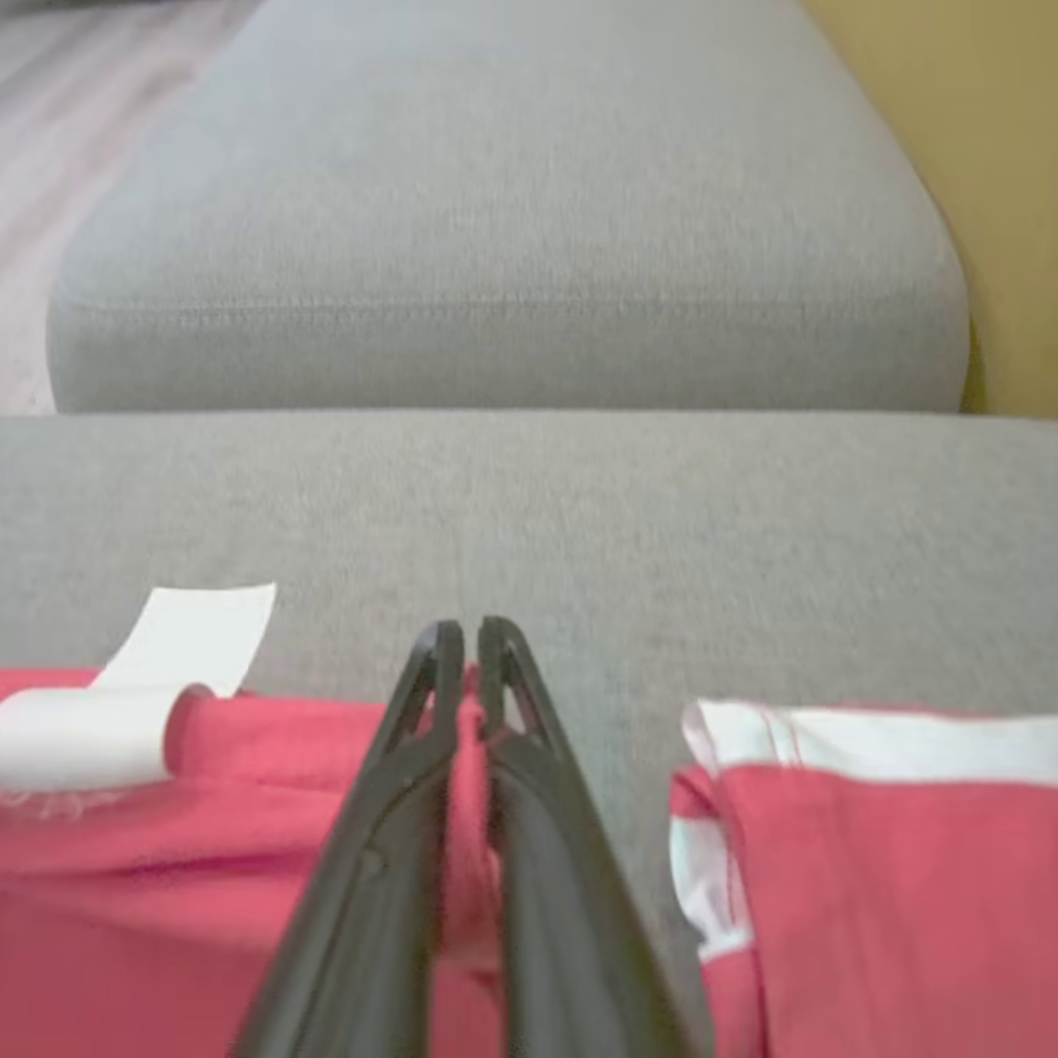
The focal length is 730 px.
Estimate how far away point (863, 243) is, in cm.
38.6
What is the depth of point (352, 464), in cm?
26.5
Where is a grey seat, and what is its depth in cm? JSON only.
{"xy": [478, 198], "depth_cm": 40.9}
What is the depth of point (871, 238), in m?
0.389
